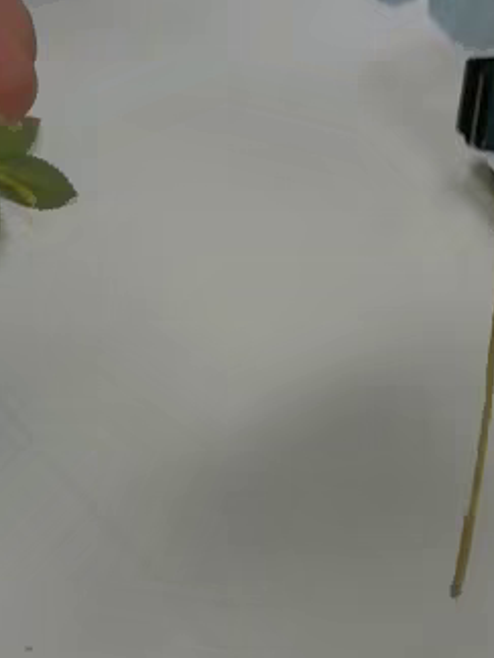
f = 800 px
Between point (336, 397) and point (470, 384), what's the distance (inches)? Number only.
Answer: 4.7
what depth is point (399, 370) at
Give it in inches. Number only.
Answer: 20.9
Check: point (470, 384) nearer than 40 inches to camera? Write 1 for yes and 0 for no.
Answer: 1
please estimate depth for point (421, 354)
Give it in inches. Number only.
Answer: 21.6
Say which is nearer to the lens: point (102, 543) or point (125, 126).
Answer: point (102, 543)
